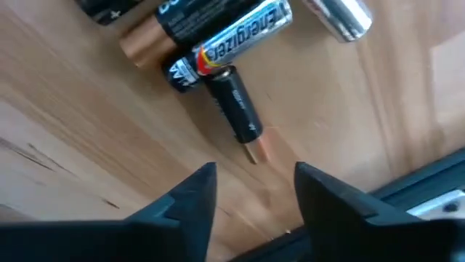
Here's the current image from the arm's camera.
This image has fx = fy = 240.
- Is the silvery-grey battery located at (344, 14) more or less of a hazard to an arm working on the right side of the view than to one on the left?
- More
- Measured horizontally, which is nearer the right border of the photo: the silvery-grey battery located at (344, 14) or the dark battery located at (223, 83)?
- The silvery-grey battery
